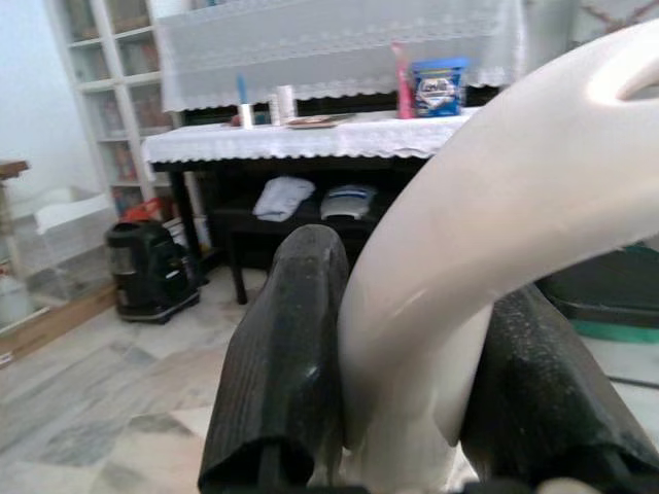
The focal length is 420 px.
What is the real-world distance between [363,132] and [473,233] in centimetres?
127.1

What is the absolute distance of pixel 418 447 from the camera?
0.216ft

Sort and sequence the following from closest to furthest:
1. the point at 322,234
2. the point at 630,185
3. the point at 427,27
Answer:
1. the point at 630,185
2. the point at 322,234
3. the point at 427,27

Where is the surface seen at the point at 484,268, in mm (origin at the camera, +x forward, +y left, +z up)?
(63, -24, -4)

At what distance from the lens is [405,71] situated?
1.232m

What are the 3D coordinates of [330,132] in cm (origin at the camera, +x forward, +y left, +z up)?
(133.1, -0.4, 34.6)

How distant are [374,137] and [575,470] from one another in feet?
4.174

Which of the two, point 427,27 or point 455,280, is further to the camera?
point 427,27

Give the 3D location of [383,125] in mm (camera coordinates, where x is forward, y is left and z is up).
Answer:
(1259, -167, 350)

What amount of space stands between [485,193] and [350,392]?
3.7cm

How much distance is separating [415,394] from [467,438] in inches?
0.59

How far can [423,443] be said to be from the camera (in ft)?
0.215

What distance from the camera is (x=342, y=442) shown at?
0.213 ft

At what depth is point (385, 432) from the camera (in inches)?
2.57

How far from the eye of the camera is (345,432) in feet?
0.217

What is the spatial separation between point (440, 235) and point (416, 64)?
4.146 ft

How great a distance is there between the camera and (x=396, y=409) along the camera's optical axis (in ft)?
0.205

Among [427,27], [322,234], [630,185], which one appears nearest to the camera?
[630,185]

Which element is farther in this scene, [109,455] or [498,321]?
[109,455]

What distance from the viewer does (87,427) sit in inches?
44.74

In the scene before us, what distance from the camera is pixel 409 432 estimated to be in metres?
0.065

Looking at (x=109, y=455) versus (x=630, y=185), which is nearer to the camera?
(x=630, y=185)

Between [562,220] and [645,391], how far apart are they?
52.40 inches
